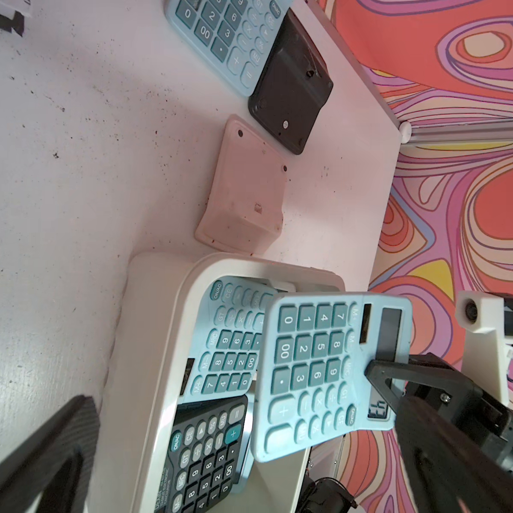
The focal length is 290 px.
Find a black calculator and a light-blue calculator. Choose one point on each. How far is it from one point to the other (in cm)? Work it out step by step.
Black calculator: at (201, 473), depth ≈ 29.2 cm
Light-blue calculator: at (326, 334), depth ≈ 22.8 cm
Difference across the image ≈ 18.7 cm
Depth difference = 29.2 - 22.8 = 6.4 cm
Distance = √(difference across the image² + depth difference²) = √(18.7² + 6.4²) = 19.8 cm
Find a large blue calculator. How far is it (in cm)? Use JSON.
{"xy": [230, 29], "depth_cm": 30.4}
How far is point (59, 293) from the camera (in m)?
0.25
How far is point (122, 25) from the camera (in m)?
0.25
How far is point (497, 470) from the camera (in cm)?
6.5
